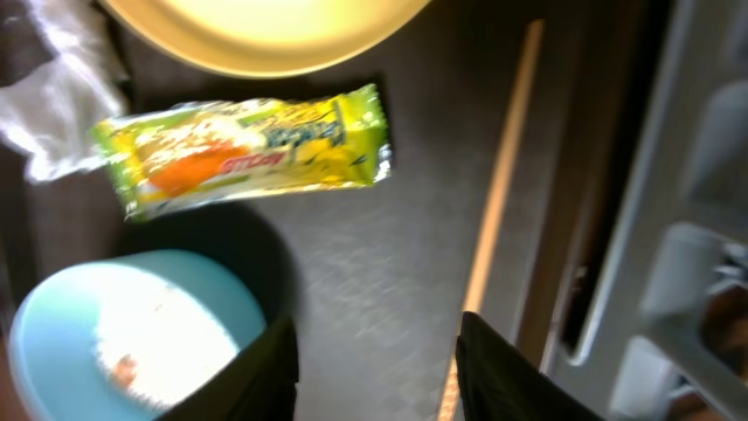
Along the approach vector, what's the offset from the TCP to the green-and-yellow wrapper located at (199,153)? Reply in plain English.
Ignoring sideways offset, the green-and-yellow wrapper located at (199,153) is ahead of the fingertips along the tool axis by 10.1 cm.
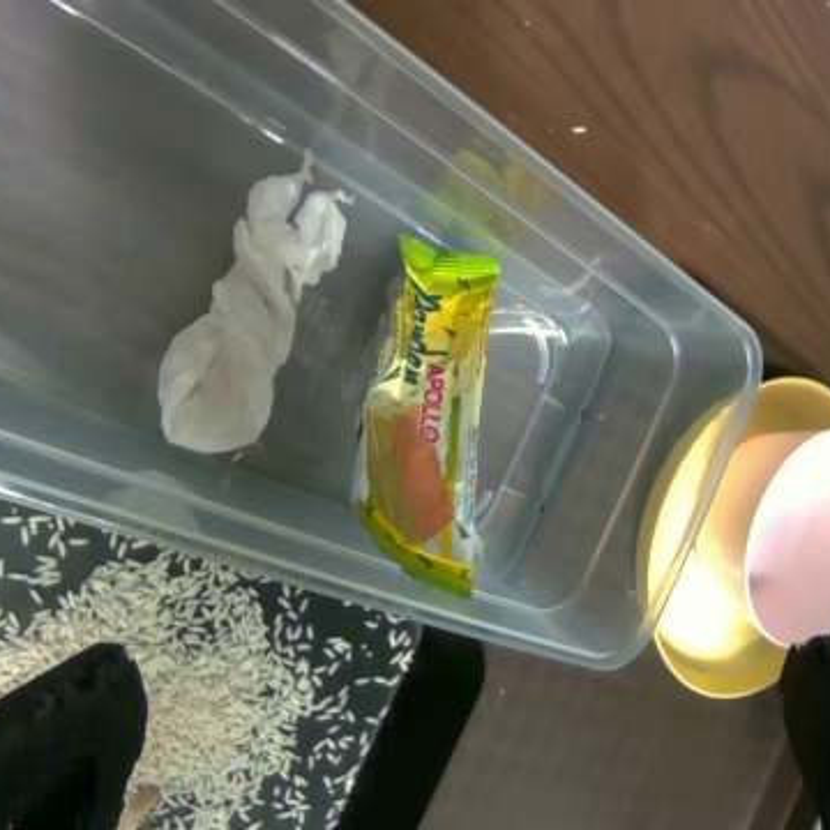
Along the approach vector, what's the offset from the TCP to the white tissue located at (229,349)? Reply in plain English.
Ignoring sideways offset, the white tissue located at (229,349) is ahead of the fingertips along the tool axis by 16.1 cm.
